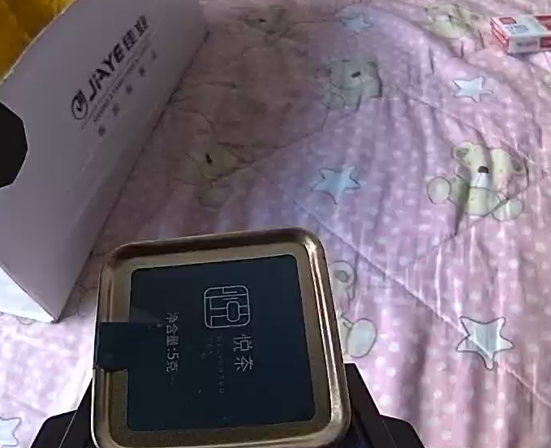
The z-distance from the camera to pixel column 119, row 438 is 8.1 centimetres.
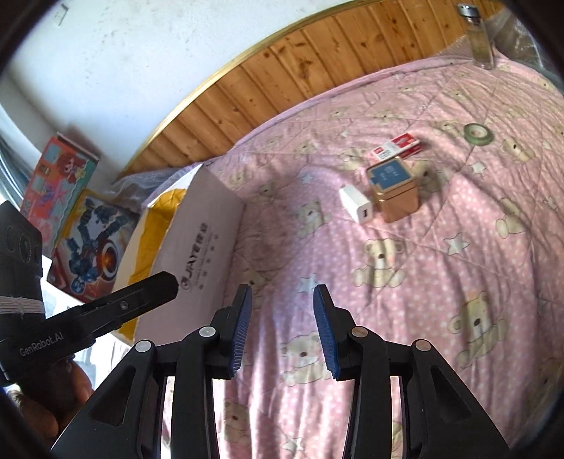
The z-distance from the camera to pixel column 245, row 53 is 41.0 centimetres.
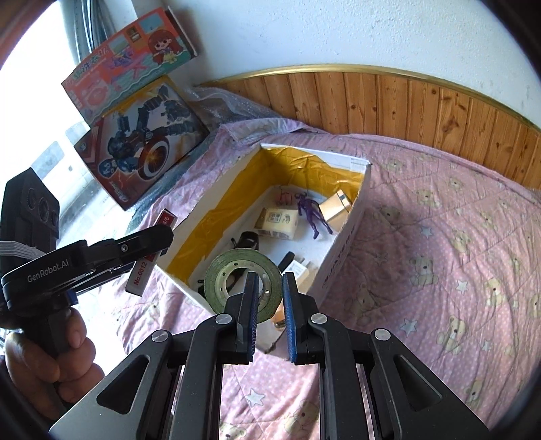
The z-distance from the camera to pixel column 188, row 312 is 33.2 centimetres.
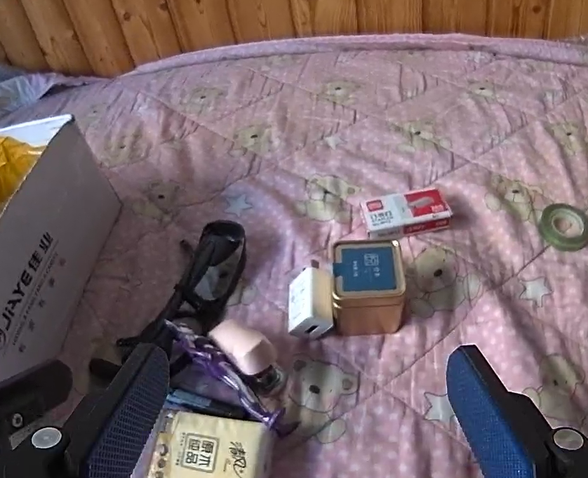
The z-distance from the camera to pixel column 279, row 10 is 55.1 centimetres.
